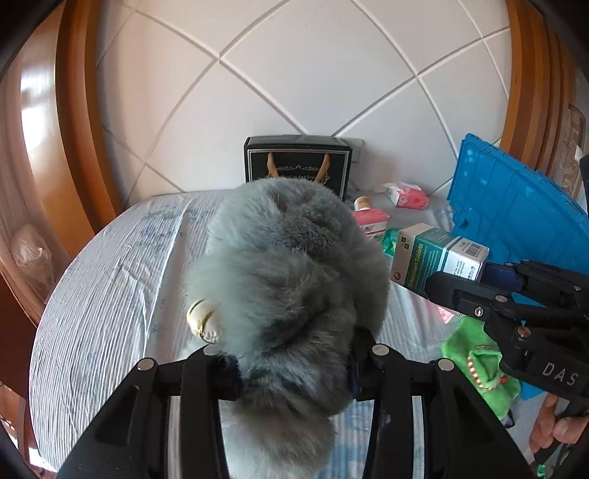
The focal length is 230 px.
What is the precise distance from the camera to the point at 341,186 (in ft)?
1.97

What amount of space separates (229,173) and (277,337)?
69.8 centimetres

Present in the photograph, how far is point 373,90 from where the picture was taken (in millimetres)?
519

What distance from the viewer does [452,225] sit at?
0.59 m

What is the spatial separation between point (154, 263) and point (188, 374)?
18.54 inches

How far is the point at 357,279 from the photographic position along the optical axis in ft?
0.32

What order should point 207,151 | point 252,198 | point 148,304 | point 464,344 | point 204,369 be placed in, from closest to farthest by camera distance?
1. point 204,369
2. point 252,198
3. point 464,344
4. point 148,304
5. point 207,151

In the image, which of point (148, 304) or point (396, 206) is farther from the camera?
point (396, 206)

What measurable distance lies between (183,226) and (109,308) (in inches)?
11.42

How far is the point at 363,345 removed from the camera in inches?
3.22

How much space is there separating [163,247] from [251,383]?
20.14 inches

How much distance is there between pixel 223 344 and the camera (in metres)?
0.07

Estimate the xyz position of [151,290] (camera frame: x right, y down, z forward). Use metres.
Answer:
(-0.285, 0.082, 0.383)

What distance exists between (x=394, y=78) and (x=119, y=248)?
0.92 metres

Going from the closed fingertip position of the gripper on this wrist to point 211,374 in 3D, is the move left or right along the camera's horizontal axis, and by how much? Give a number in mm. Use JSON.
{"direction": "left", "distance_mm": 28}

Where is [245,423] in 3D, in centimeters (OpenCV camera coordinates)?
(-1.7, 6.1, 6.1)

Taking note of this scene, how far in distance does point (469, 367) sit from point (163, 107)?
0.97 meters

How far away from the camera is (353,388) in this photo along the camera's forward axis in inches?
2.62

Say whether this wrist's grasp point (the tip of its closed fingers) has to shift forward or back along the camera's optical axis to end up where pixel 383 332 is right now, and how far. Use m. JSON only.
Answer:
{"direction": "forward", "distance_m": 0.206}

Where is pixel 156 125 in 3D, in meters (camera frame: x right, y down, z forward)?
(-0.435, -0.393, 0.541)

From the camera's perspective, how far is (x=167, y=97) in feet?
1.60

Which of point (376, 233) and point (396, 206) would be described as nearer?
point (376, 233)

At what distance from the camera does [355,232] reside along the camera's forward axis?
105mm

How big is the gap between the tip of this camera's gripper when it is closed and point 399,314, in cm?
31.1

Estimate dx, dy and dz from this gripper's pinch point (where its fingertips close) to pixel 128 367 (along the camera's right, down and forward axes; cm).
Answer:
(-26.8, 15.8, 12.5)

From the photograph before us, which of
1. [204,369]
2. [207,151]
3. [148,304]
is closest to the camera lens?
[204,369]

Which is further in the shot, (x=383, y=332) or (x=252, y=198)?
(x=383, y=332)
